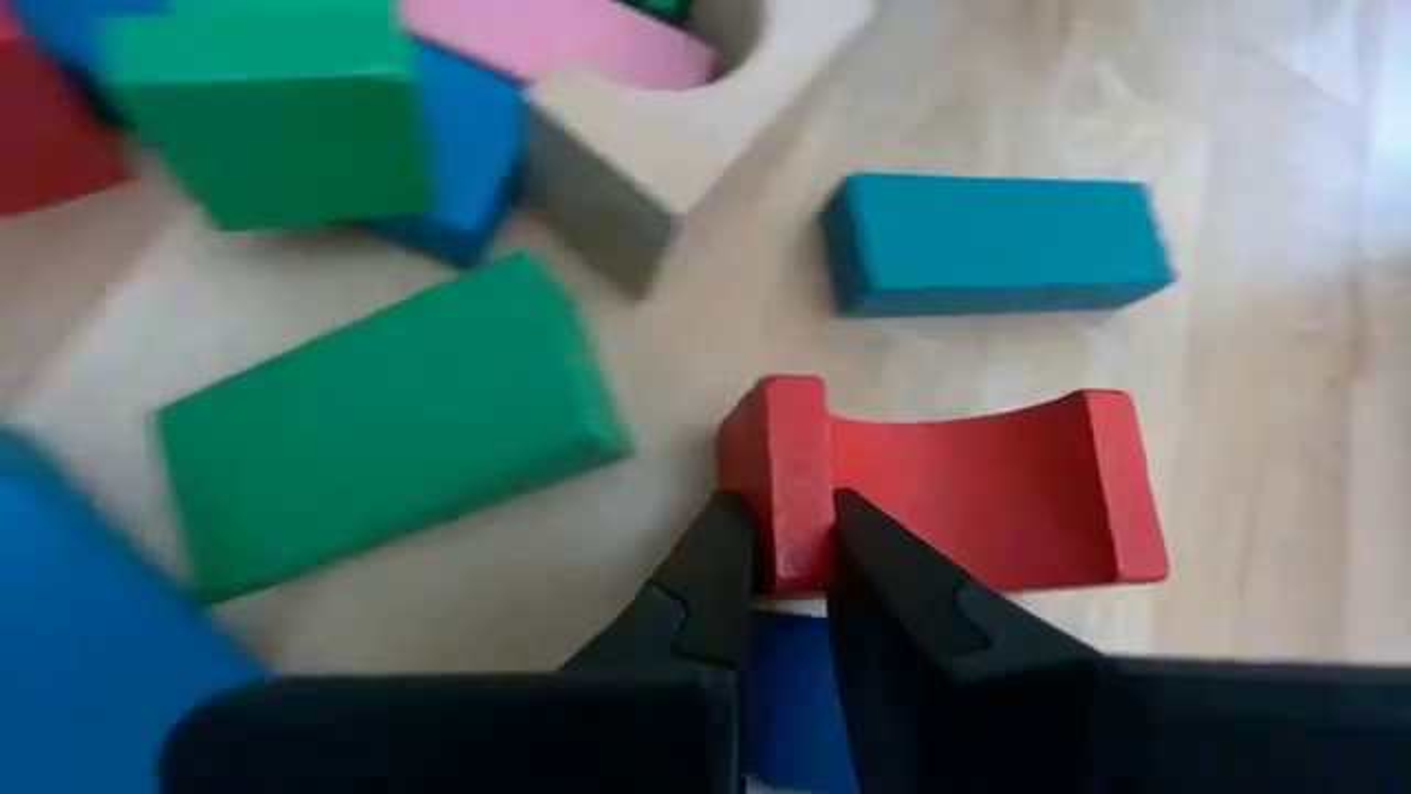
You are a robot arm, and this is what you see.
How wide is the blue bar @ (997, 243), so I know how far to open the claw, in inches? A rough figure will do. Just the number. 1
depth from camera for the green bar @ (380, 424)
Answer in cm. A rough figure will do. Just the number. 10
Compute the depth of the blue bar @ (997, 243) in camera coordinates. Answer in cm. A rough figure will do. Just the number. 14
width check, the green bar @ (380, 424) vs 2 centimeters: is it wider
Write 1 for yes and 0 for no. 1
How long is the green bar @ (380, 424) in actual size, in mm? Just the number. 60
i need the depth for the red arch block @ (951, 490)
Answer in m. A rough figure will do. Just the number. 0.12
